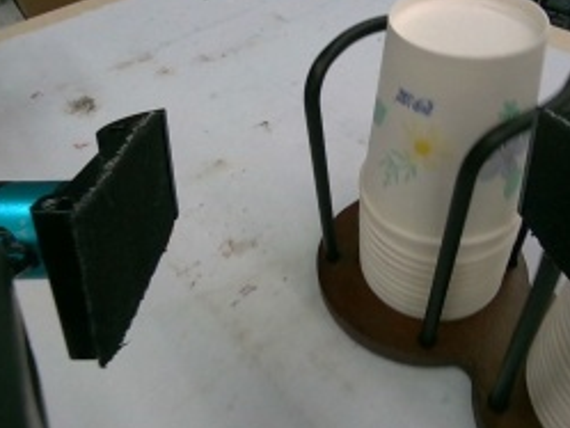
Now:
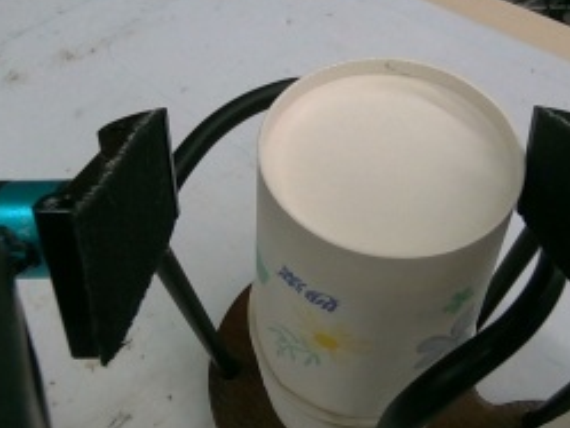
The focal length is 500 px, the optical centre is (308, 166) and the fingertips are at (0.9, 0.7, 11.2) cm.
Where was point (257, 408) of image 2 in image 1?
[355, 282]
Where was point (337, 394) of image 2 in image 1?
[423, 208]
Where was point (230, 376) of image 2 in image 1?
[334, 260]
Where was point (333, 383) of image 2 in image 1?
[422, 195]
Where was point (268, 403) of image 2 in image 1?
[362, 279]
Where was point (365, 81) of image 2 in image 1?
out of view
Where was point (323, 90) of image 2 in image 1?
[425, 3]
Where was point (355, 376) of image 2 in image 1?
[439, 188]
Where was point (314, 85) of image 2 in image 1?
[418, 0]
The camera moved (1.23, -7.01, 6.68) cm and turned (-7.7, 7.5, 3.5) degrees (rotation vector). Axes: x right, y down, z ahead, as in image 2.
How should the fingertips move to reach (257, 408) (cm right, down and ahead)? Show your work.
Match in image 1: (355, 282)
Lens distortion: small
With the camera's turn undone = (355, 282) rotated by (7.7, -7.5, -3.5) degrees = (294, 212)
Disparity in y = 212 - 408 = -196 px
Pixels from centre = 212 - 166 = 46 px
Depth = (focal length × move down - pixels from centre × move ahead) / disparity = (500 × (-7.01) - 46 × 6.68) / (-196) = (-3505 - 307.28) / (-196) = -3812.28 / (-196) = 19.5 cm
Right of the camera = (x - centre x) × depth / focal length = (257 - 308) × 19.5 / 500 = -2.0 cm
Down from the camera = (y - centre y) × depth / focal length = (408 - 166) × 19.5 / 500 = 9.4 cm
Offset = (right, down, depth) - fingertips = (-2.0, 9.4, 19.5) - (0.9, 0.7, 11.2) = (-2.9, 8.7, 8.3) cm
Between the fingers? no
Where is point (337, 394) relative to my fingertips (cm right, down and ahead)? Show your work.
Match in image 1: (423, 208)
Lens distortion: small
With the camera's turn undone = (423, 208) rotated by (7.7, -7.5, -3.5) degrees = (356, 135)
Disparity in y = 135 - 394 = -259 px
Pixels from centre = 135 - 166 = -31 px
Depth = (focal length × move down - pixels from centre × move ahead) / disparity = (500 × (-7.01) - (-31) × 6.68) / (-259) = (-3505 - (-207.08)) / (-259) = -3297.92 / (-259) = 12.7 cm
Right of the camera = (x - centre x) × depth / focal length = (337 - 308) × 12.7 / 500 = 0.7 cm
Down from the camera = (y - centre y) × depth / focal length = (394 - 166) × 12.7 / 500 = 5.8 cm
Offset = (right, down, depth) - fingertips = (0.7, 5.8, 12.7) - (0.9, 0.7, 11.2) = (-0.2, 5.1, 1.5) cm
Between the fingers? no
